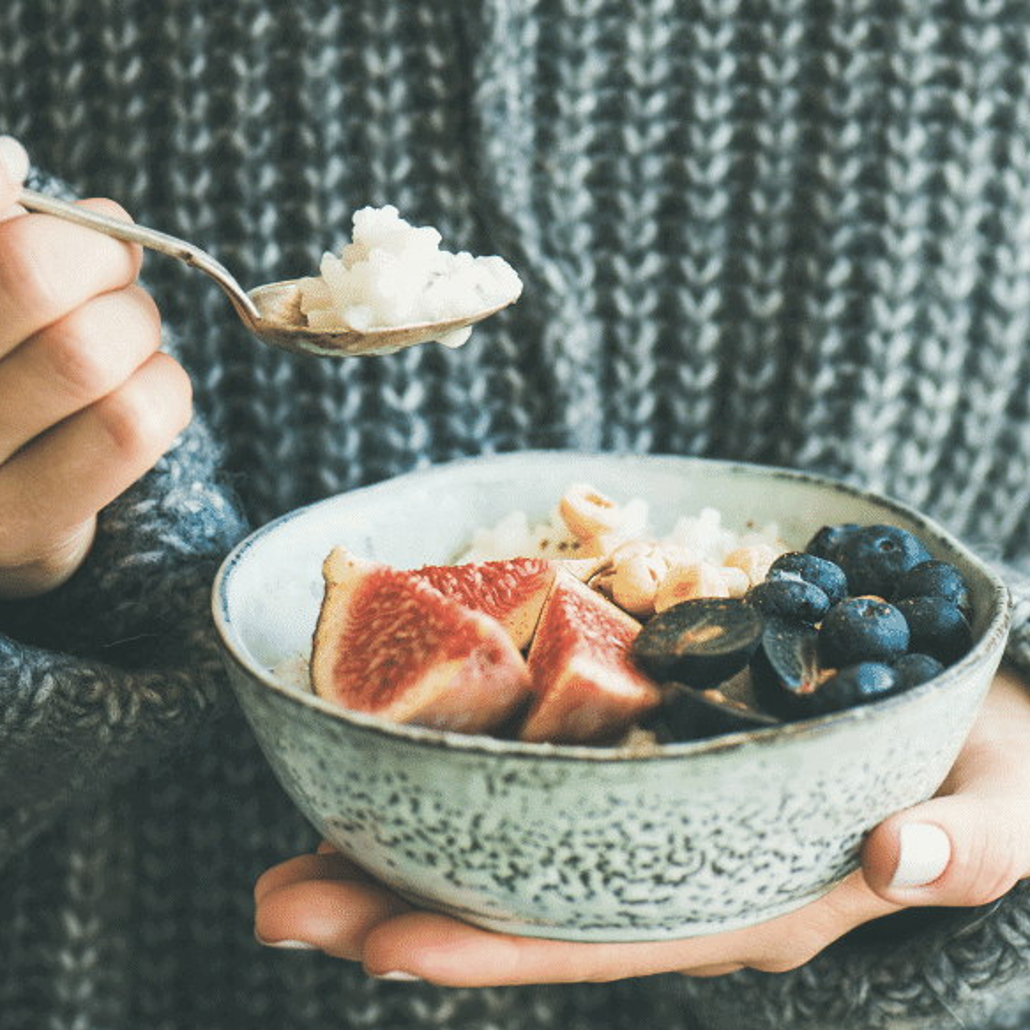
true-size winner the sliced fig @ x=412, y=652 vs the breakfast bowl of fruit @ x=606, y=682 = the breakfast bowl of fruit
breadth of the sliced fig @ x=412, y=652 = 1.1 in
deeper object, the metal spoon @ x=251, y=308 vs the speckled ceramic bowl @ x=590, y=795 = the metal spoon
object length the speckled ceramic bowl @ x=590, y=795 = 5.2 in
